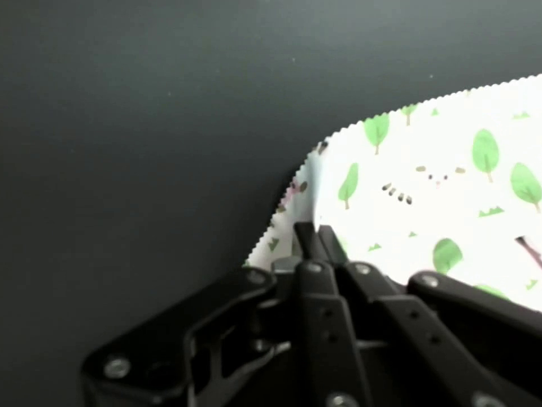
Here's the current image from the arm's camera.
> Where in the image do you see a black worktop, and how far from the camera (in metres)?
(74, 169), 0.20 meters
> Find the distance between the spot at pixel (313, 131) and the spot at pixel (533, 90). Use metres. Round it. Number only.
0.10
> Where in the image do you see the cloth, and how far from the camera (in metres)?
(442, 215), 0.20 meters
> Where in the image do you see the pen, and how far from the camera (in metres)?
Not visible
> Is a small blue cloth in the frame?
No
> Find the depth of the spot at pixel (523, 157). Use metres. Round it. Number only.
0.20
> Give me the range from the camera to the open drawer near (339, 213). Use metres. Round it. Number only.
Not found
